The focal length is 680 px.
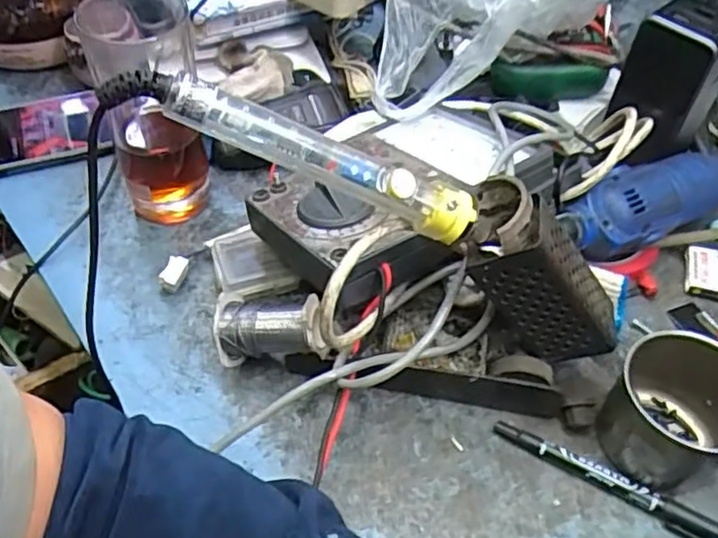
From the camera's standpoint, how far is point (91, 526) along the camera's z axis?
275 mm

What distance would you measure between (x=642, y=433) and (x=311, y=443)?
0.176 m

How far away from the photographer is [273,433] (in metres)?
0.392

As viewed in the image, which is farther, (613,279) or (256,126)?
(613,279)

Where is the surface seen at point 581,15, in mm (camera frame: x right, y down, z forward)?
(163, -187, 503)

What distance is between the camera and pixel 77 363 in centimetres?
50.8

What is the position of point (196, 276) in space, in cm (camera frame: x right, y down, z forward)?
(-11.1, 0.5, 46.1)

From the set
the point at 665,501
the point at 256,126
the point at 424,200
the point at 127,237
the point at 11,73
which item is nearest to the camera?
the point at 256,126

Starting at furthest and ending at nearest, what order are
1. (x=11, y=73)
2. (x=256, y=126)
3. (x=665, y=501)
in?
(x=11, y=73) → (x=665, y=501) → (x=256, y=126)

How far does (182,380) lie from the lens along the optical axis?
0.411m

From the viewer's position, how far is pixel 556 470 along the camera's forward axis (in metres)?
0.388

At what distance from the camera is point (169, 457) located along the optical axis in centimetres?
30.7

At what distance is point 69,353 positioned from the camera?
1.676ft

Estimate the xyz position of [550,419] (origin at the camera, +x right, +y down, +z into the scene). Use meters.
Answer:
(0.111, 0.088, 0.405)

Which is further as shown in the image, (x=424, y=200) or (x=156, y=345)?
(x=156, y=345)

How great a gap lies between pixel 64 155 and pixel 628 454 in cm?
43.7

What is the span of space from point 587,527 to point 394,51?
1.062ft

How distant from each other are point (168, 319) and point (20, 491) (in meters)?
0.183

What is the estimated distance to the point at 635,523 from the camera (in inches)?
14.70

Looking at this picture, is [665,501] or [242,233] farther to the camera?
[242,233]

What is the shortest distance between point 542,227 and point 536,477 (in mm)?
150

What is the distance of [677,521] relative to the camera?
14.57 inches

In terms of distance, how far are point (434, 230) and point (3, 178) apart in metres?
0.356
